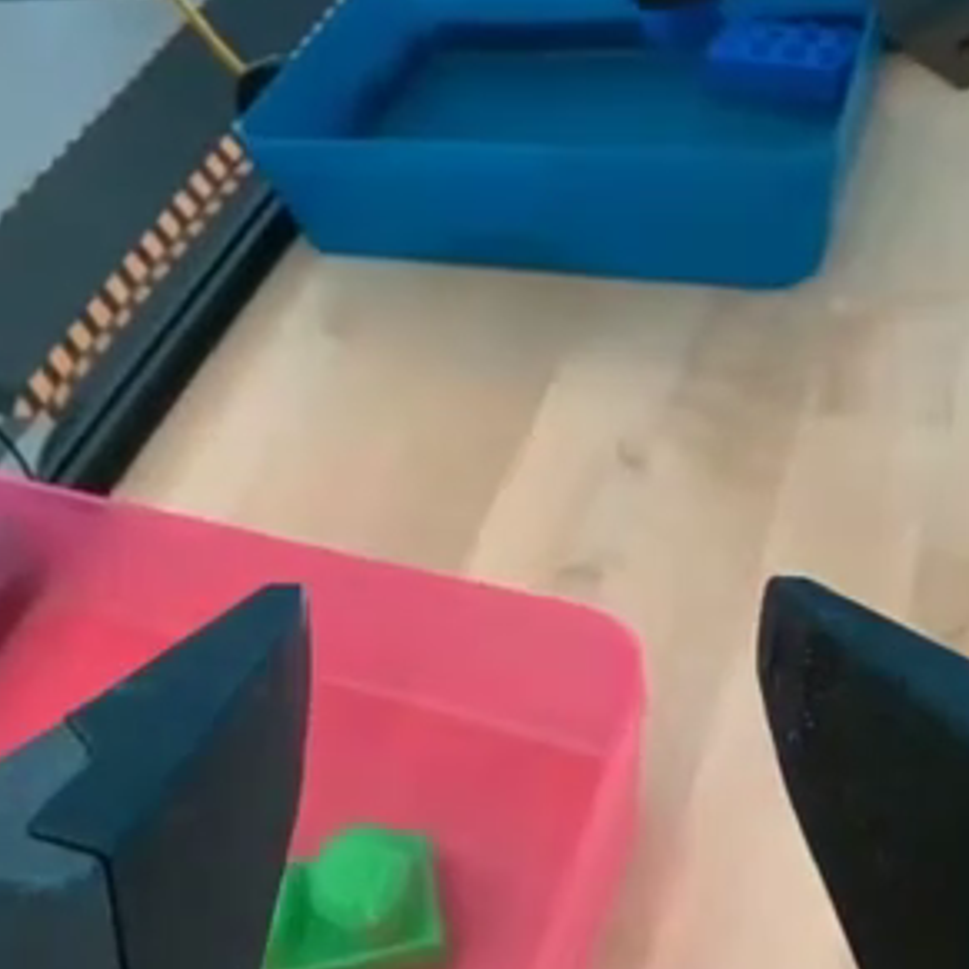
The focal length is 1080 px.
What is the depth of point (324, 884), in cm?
27.4
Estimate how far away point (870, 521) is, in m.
0.345
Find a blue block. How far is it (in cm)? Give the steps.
Position in the image: (777, 61)
Edges: (704, 63), (854, 63)
Size in the image = 854 - 704 = 150 px
Actual size ≈ 6.7 cm
Distance from the camera = focal length × actual size / size in the image = 1080 × 6.7 / 150 = 48.2 cm
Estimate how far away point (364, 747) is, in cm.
33.7
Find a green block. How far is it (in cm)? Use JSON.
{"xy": [354, 920], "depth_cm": 26.6}
